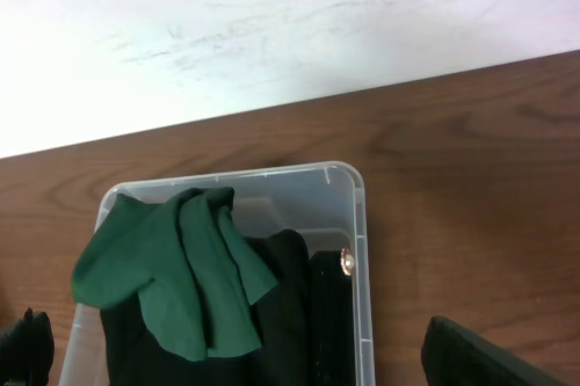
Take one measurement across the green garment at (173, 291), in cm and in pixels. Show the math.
Physical size ~ 13.5 cm
Opposite edges: (170, 199), (176, 353)
Apparent size = sqrt((176 - 170)**2 + (353 - 199)**2) = 154 px
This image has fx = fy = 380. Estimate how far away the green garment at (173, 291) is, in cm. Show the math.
Distance from the camera = focal length * physical size / apparent size = 380 * 13.5 / 154 = 33.3 cm
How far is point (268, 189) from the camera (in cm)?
40.1
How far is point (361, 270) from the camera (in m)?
0.302
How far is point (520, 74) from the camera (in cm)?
45.2
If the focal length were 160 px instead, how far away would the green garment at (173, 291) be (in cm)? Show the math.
Distance from the camera = focal length * physical size / apparent size = 160 * 13.5 / 154 = 14.0 cm
